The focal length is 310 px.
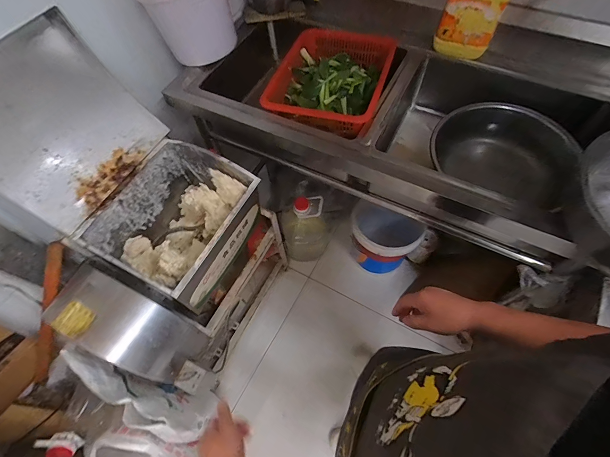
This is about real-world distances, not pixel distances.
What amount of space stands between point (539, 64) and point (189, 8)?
3.270 feet

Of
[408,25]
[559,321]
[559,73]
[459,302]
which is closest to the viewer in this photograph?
[559,321]

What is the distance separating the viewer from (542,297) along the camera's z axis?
2.596 feet

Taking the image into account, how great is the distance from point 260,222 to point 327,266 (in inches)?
16.07

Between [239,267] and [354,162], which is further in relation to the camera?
[239,267]

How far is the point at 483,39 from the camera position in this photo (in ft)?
2.899

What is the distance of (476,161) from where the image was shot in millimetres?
1039

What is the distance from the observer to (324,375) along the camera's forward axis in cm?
138.3

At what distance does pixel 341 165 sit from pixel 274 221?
45.4cm

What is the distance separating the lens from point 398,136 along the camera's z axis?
1059 millimetres

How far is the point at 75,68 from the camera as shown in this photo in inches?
30.82

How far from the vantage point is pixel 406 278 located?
1.511 m

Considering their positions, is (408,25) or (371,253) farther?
(371,253)

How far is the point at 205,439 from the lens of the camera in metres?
0.495

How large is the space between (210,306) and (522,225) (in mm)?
1065

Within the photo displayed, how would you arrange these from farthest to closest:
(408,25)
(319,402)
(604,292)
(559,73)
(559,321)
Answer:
(319,402)
(408,25)
(559,73)
(604,292)
(559,321)

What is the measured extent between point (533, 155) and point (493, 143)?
113 millimetres

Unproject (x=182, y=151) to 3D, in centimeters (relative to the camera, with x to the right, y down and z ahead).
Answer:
(-37.2, -23.5, 95.2)

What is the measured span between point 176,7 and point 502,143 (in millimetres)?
1011

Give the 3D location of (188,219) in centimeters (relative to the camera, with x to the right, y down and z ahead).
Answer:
(-41.3, -3.3, 111.0)

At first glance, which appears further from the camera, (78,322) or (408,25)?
(408,25)

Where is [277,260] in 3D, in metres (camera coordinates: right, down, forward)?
(-0.136, 0.156, 1.525)

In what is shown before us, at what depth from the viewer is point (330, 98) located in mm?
870
